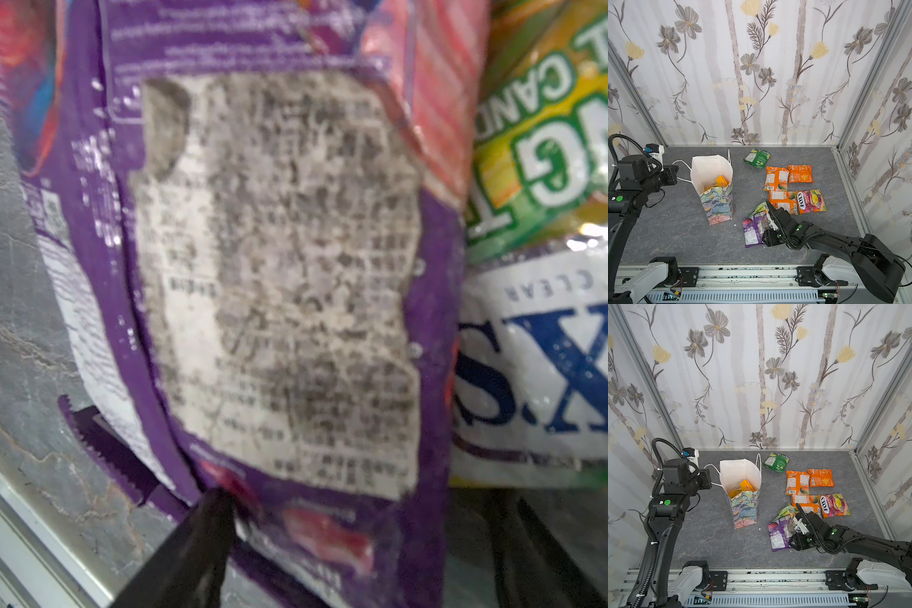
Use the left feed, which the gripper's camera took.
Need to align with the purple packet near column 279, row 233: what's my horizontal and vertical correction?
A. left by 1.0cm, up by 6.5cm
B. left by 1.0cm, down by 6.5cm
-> A. left by 1.0cm, up by 6.5cm
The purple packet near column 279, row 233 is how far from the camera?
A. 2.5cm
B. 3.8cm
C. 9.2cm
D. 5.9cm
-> D. 5.9cm
